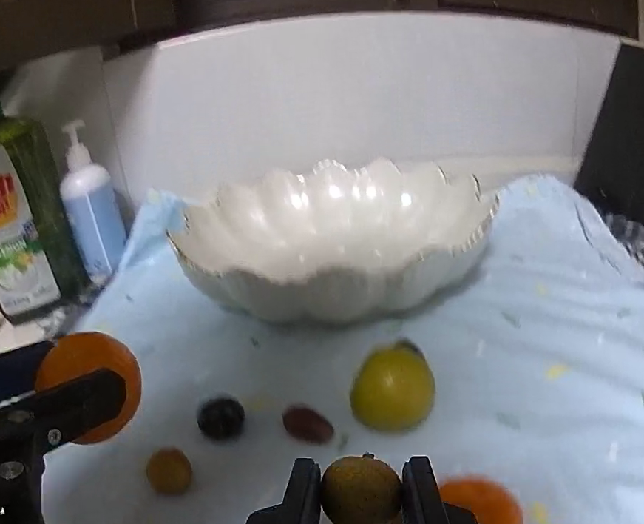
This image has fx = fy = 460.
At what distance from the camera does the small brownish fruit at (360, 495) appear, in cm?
10.2
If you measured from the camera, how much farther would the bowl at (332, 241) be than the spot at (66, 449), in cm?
22.6
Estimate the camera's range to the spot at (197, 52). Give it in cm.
46.1
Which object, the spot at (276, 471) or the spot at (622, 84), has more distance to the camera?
spot at (622, 84)
